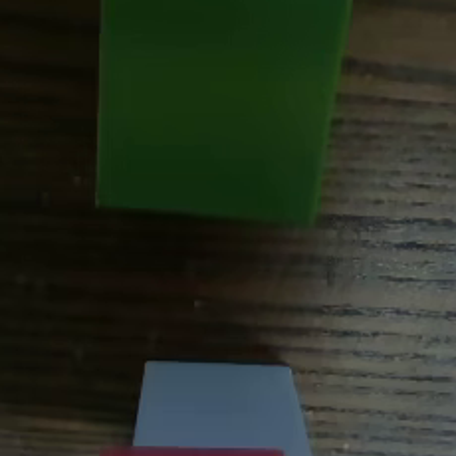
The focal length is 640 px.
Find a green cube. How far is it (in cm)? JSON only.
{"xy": [223, 44], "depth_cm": 6.8}
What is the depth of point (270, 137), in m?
0.07
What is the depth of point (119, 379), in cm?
11.6
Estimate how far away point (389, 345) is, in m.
0.11
